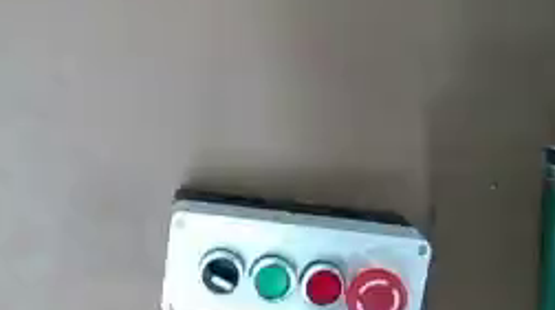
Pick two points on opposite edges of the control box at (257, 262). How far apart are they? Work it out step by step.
True size ≈ 16.8 cm
Edges: (168, 252), (424, 282)
Size in pixels = √((424 − 168)² + (282 − 252)²) = 258 px
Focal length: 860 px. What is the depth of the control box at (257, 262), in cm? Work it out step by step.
Depth = focal length × true size ÷ size in pixels = 860 × 16.8 ÷ 258 = 56.0 cm
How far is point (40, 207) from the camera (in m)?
0.617
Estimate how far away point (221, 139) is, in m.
0.608
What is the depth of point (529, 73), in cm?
60.0
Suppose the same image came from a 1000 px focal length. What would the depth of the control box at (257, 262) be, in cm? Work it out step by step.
Depth = focal length × true size ÷ size in pixels = 1000 × 16.8 ÷ 258 = 65.1 cm
